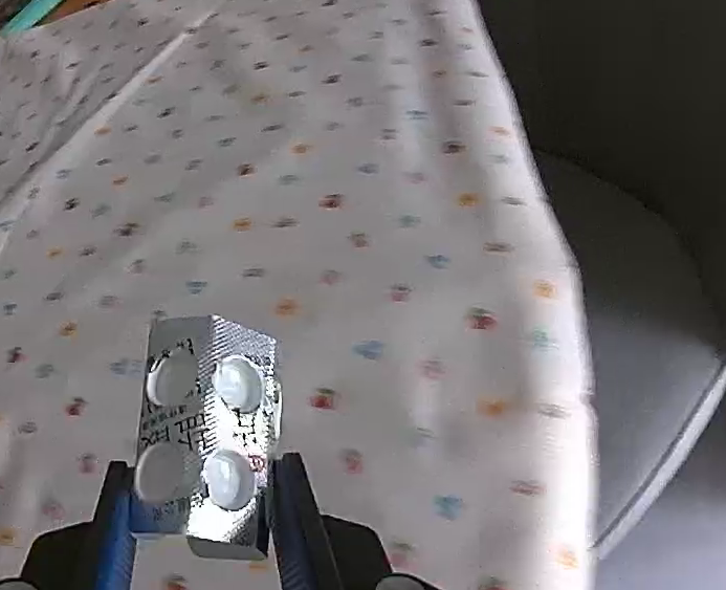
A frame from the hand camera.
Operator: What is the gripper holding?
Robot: A foil pill blister pack
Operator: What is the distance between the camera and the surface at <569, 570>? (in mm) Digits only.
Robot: 161
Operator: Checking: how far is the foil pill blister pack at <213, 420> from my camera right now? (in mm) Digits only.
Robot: 117
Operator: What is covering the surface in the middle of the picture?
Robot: It is a white cloth with a small, colourful repeating pattern.
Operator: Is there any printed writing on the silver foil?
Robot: Yes, there is dark printed writing on the foil.
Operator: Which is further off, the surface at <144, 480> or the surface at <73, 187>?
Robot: surface at <73, 187>
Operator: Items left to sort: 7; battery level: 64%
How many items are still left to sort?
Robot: 7 items
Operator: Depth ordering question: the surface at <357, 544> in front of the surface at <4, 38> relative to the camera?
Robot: Yes.
